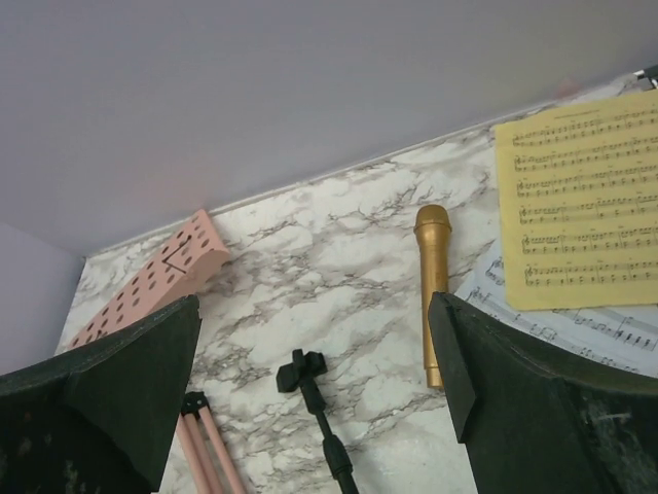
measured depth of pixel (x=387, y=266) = 575 millimetres.
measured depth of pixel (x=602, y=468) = 60 millimetres.
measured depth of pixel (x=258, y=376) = 586 millimetres.
